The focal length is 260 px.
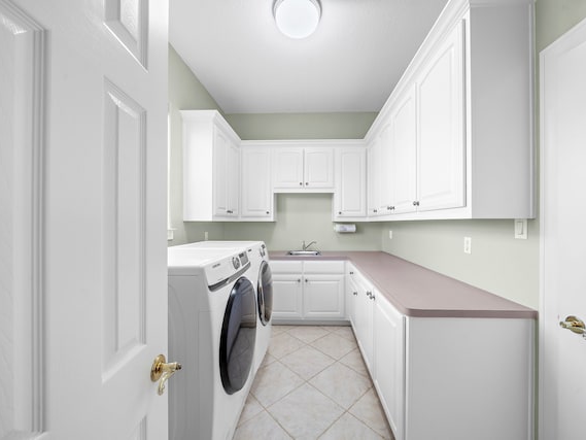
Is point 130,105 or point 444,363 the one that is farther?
point 444,363

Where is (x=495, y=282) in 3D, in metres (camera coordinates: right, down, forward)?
(1.11, 0.34, 1.36)

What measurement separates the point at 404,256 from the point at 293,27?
223cm

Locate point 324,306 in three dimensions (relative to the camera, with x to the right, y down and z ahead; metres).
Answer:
(0.36, 0.95, 2.86)

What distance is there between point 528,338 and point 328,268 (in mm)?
1870

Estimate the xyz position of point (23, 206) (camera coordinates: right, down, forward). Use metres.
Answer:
(-0.34, -0.02, 0.35)

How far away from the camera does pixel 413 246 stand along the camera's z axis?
2.44 metres

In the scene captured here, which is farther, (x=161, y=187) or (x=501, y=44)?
(x=501, y=44)

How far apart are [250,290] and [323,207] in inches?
81.5

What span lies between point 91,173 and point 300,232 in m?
3.03

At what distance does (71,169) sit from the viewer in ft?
1.34

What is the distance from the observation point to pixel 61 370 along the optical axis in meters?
0.39

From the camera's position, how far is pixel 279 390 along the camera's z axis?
1.85m

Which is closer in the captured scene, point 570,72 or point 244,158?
point 570,72

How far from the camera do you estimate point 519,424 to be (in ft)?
3.68

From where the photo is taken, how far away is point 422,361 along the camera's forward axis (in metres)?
1.15

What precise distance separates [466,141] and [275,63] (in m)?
1.84

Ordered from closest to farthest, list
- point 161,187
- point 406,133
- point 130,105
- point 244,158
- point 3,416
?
point 3,416, point 130,105, point 161,187, point 406,133, point 244,158

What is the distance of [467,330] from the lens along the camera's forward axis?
45.3 inches

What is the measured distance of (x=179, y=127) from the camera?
2.36 meters

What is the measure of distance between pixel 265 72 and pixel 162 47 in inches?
81.2

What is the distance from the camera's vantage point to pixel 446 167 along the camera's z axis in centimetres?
133

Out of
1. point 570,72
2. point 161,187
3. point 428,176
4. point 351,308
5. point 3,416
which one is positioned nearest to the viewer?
point 3,416
